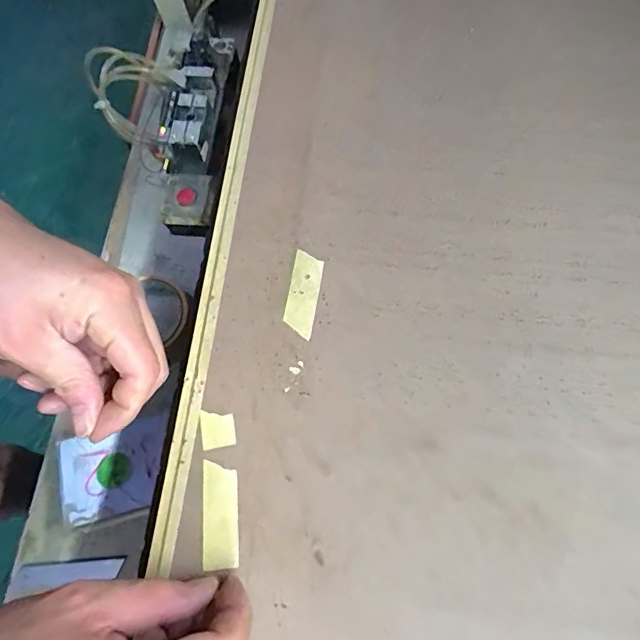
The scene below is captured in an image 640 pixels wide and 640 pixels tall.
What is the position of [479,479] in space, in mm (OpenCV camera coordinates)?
(93, 93, 262)

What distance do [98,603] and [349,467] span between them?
13.7cm

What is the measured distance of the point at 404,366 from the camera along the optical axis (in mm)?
285

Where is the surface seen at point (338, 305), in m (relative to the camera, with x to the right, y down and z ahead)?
(0.012, -0.010, 0.299)

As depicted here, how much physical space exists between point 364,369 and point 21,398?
3.971ft

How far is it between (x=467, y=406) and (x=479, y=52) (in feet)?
1.613

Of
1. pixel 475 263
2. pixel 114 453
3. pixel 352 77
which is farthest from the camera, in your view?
pixel 114 453

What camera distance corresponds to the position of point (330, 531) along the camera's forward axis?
25.8 centimetres

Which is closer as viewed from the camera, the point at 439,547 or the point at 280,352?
the point at 439,547

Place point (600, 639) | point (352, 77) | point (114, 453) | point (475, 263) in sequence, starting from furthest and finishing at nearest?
point (114, 453) > point (352, 77) > point (475, 263) > point (600, 639)

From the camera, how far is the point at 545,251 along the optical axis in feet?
1.008

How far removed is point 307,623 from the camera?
24.5 cm

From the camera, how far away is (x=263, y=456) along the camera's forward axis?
0.273 metres

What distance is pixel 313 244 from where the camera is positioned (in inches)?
12.39

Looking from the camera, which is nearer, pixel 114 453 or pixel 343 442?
pixel 343 442

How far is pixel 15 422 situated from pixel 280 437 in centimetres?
121.0

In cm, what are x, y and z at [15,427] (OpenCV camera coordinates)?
(-78.7, 27.7, 119.1)

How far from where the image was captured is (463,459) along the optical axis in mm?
266

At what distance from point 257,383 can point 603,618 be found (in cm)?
22.7

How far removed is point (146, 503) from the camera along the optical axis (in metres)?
0.389

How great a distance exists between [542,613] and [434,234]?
0.235m

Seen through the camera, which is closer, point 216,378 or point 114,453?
point 216,378

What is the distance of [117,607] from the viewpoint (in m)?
0.203
